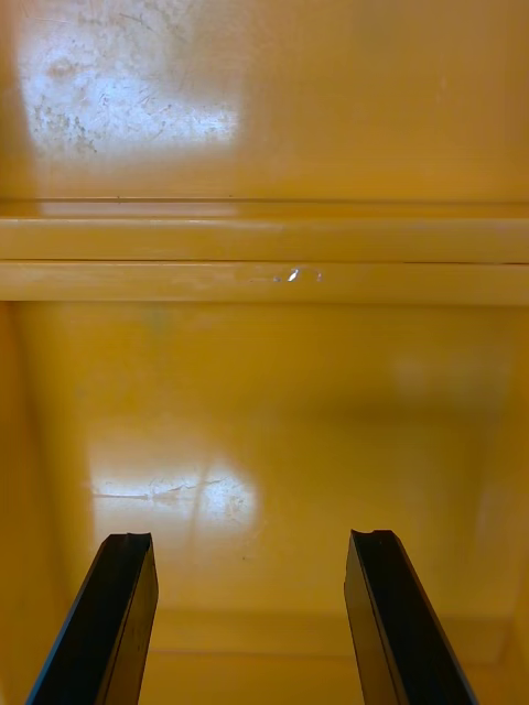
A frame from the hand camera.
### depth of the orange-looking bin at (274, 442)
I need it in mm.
around 249 millimetres

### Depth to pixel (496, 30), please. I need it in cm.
around 18.3 centimetres

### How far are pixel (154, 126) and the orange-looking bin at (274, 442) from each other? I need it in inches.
around 6.9 inches

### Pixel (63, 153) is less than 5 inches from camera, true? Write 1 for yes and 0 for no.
0

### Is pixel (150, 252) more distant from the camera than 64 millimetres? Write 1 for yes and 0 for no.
1

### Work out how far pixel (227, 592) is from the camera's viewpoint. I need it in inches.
around 11.3 inches

